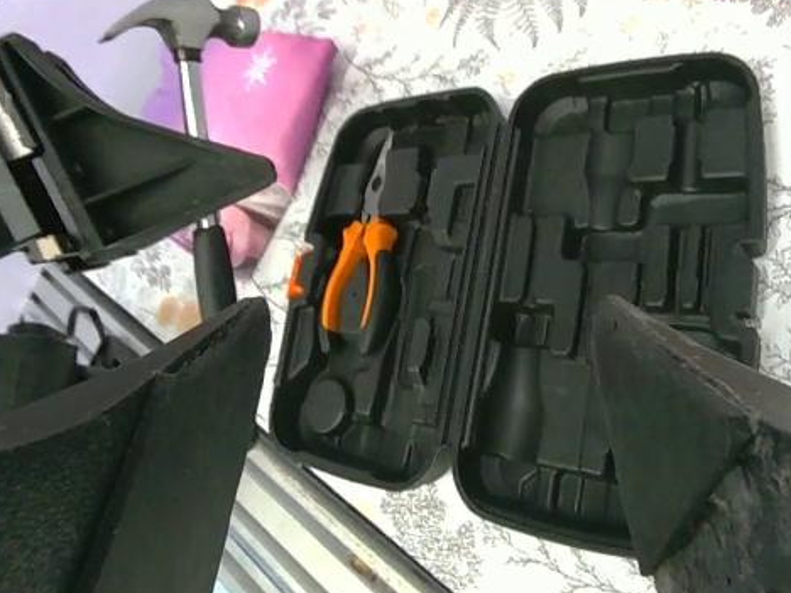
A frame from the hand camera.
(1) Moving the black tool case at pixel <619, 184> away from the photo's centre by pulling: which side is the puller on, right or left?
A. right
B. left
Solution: A
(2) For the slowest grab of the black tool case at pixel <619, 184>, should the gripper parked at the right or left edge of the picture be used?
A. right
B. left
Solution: B
